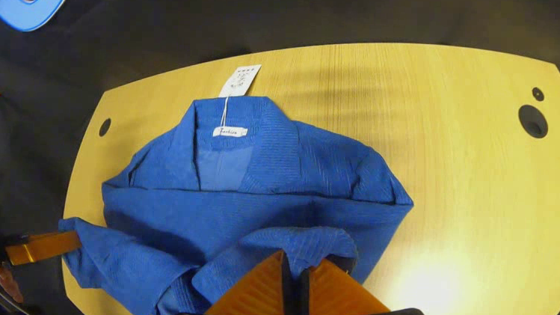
Distance of the white tag seen at (239, 81) from the lens?
A) 37.0 cm
B) 16.9 cm
Answer: A
What's the distance to the spot at pixel (482, 206) from the camera position?
A) 42.8 cm
B) 19.1 cm
C) 28.6 cm
D) 12.8 cm
Answer: B
What depth does the camera see the spot at pixel (365, 53) at?
A) 16.0 cm
B) 22.8 cm
C) 32.6 cm
Answer: C
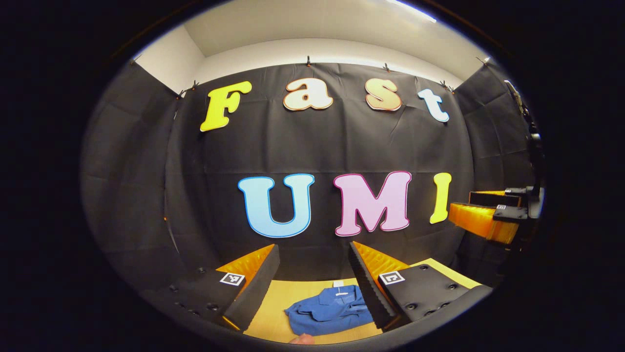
Distance of the spot at pixel (354, 117) from the lens?
A) 33.8 cm
B) 60.2 cm
Answer: B
What's the distance to the spot at pixel (332, 273) from the camera position?
A) 44.3 cm
B) 96.9 cm
C) 65.5 cm
Answer: C
What depth does the camera see the spot at pixel (246, 74) at?
A) 63.3 cm
B) 99.9 cm
C) 157.4 cm
D) 40.2 cm
Answer: A
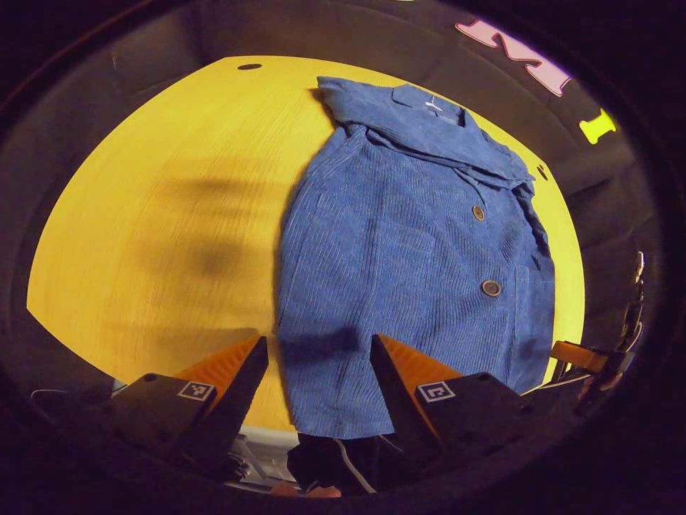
Distance of the bench seen at (161, 214) from the lens?
A) 15.8 cm
B) 31.8 cm
C) 7.8 cm
D) 64.2 cm
Answer: A
What's the distance to the spot at pixel (399, 383) from the camera position?
A) 13.2 cm
B) 6.2 cm
C) 19.1 cm
D) 9.1 cm
Answer: D
What depth does the camera see the spot at pixel (454, 307) at?
A) 34.4 cm
B) 18.0 cm
Answer: B
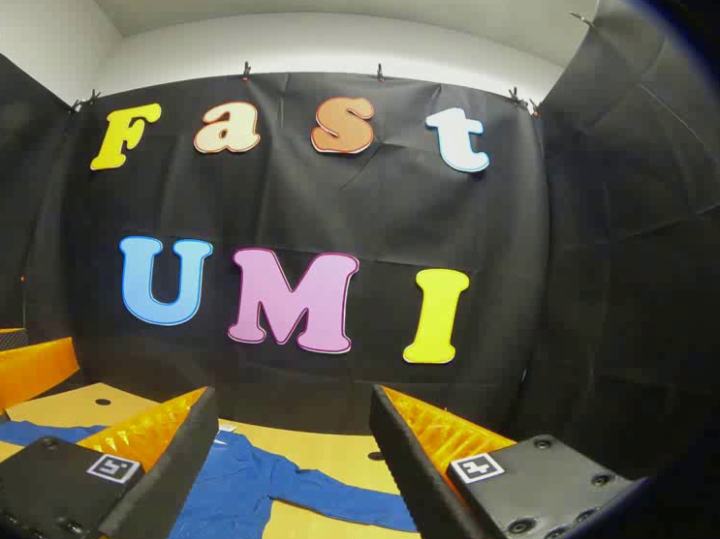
Distance of the spot at pixel (364, 427) from the lens?
A) 31.6 cm
B) 86.5 cm
C) 52.3 cm
Answer: B
What's the distance to the spot at pixel (209, 97) from the camera position?
A) 41.5 cm
B) 85.6 cm
C) 59.6 cm
Answer: B
What depth does the camera see the spot at pixel (170, 41) at?
A) 196.7 cm
B) 46.4 cm
C) 95.6 cm
Answer: C
